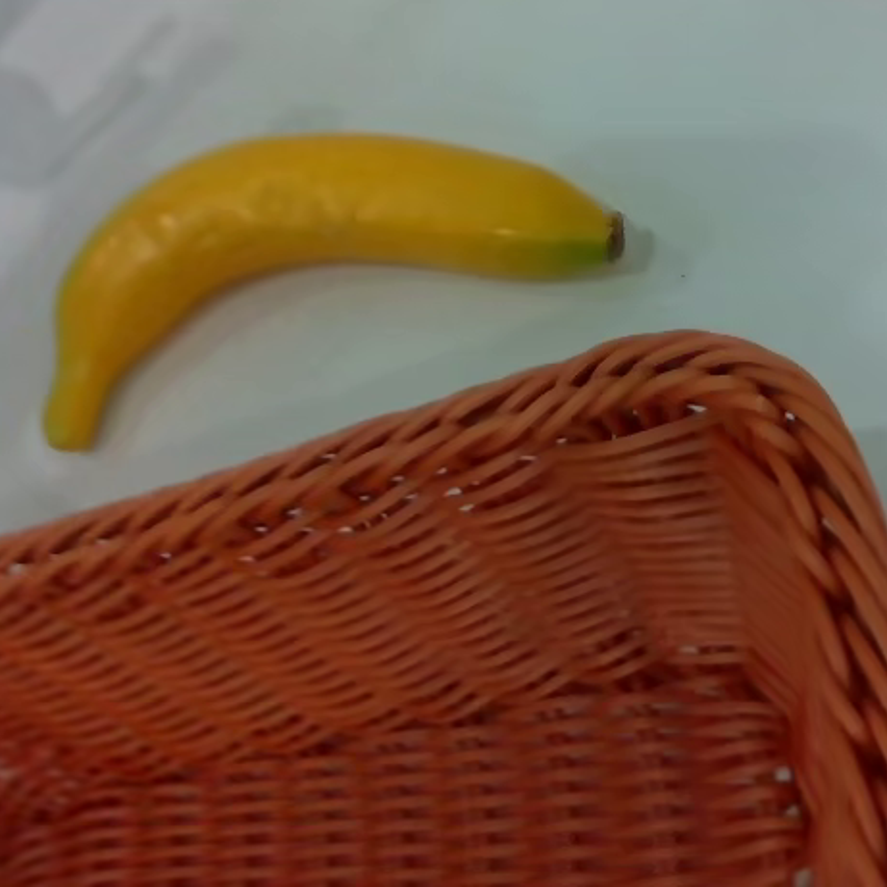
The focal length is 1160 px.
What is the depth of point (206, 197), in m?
0.357
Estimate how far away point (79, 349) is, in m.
0.363
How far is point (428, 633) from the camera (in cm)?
28.5
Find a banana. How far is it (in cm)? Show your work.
Position in the image: (314, 224)
Opposite edges: (56, 332), (534, 165)
Size in the image = sqrt((534 - 56)^2 + (332 - 165)^2) = 506 px
True size ≈ 15.8 cm
Distance from the camera = focal length * true size / size in the image = 1160 * 15.8 / 506 = 36.2 cm
